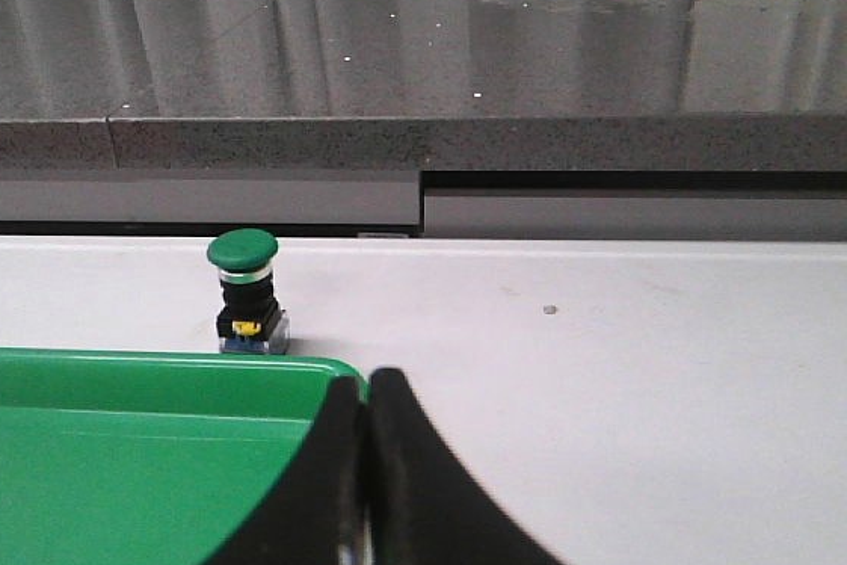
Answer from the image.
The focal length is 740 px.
Along the gripper's forward direction, how far do the fingertips have left to the green tray at (50,476), in centimetres? Digits only.
19.3
For the next grasp on the green button at (245,250), shift left or shift right?
left
Do I correct left or right to get aligned with the green tray at (50,476)?
left
Is it an upward or downward move in the gripper's image to point at the green tray at (50,476)?
down
how far ahead along the gripper direction is the green button at (245,250)
Give it in centimetres. Digits only.
26.7
